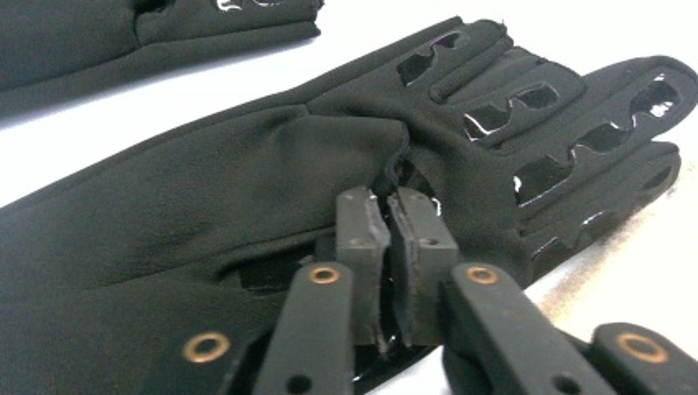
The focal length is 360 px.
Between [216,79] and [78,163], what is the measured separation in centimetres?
5.8

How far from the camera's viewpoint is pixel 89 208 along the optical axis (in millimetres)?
99

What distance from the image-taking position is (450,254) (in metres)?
0.074

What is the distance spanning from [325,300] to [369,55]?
0.107 metres

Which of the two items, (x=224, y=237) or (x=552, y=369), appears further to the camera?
(x=224, y=237)

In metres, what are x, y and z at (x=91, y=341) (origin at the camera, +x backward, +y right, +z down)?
(-0.088, -0.064, 0.036)

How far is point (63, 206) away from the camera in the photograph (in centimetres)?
9.9

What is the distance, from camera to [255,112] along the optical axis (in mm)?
120

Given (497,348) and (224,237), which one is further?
(224,237)

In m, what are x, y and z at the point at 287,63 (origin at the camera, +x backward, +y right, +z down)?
(-0.149, -0.025, -0.056)

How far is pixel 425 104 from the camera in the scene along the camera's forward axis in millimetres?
133

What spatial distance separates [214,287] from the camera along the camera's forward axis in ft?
0.314

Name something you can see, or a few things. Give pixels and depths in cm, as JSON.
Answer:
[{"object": "black glove", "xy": [247, 180], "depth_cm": 11.1}]

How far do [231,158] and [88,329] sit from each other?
59 millimetres

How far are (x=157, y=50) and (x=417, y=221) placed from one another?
124 mm

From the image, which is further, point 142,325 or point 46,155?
point 46,155

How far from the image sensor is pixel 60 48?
0.129 metres

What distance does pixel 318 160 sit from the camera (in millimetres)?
117
